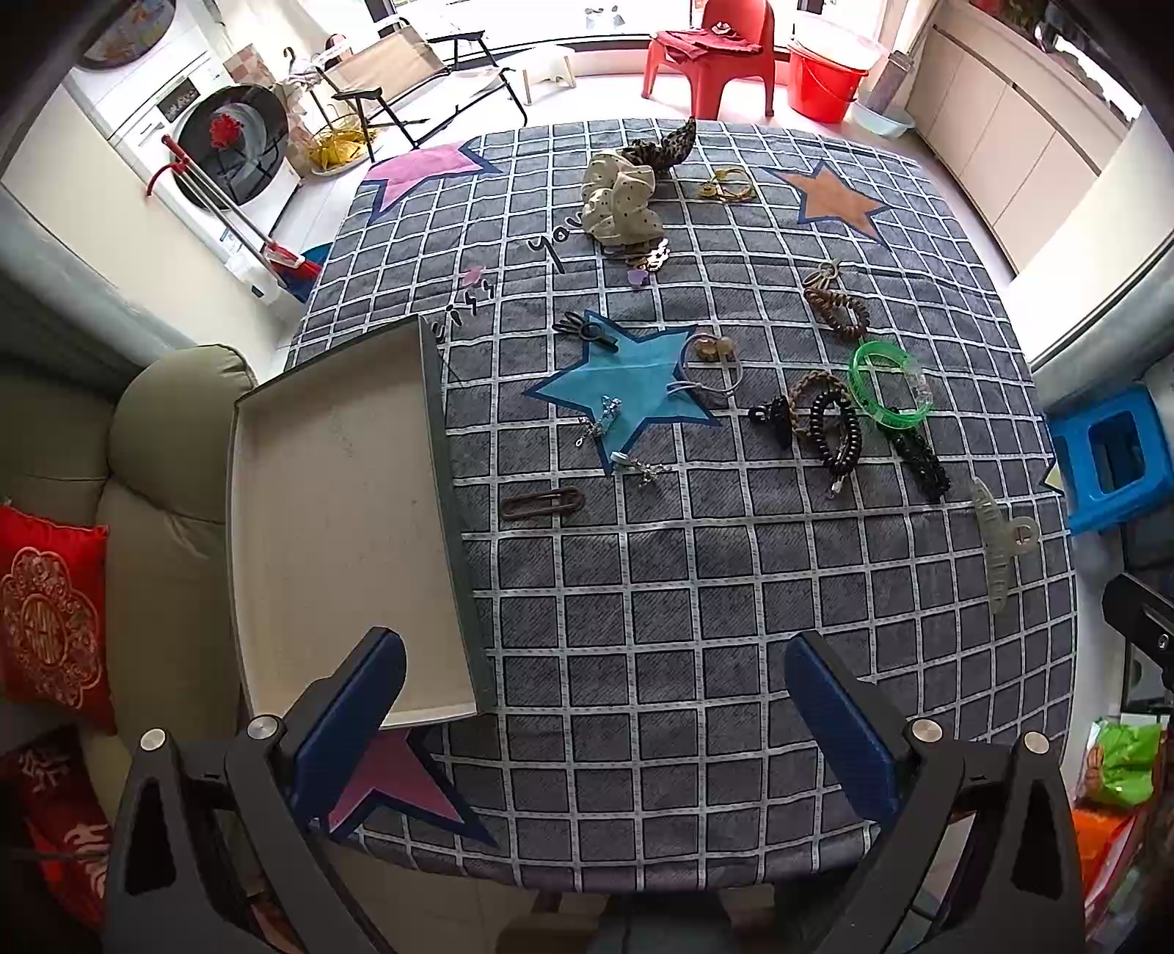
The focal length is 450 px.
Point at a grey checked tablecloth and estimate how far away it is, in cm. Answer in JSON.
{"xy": [734, 624], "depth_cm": 27.8}
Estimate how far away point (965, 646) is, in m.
0.25
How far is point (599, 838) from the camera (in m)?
0.25
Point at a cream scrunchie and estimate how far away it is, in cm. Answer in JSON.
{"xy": [621, 201], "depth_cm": 32.0}
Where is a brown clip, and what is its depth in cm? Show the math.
Location: (543, 503)
Opposite edges: (499, 512), (585, 498)
Size in the image = sqrt((585 - 499)^2 + (512 - 498)^2) = 87 px
Physical size ≈ 6.0 cm
Distance = focal length * physical size / size in the image = 450 * 6.0 / 87 = 31.0 cm
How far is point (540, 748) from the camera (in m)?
0.27
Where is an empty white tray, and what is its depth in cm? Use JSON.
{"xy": [330, 529], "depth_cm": 31.4}
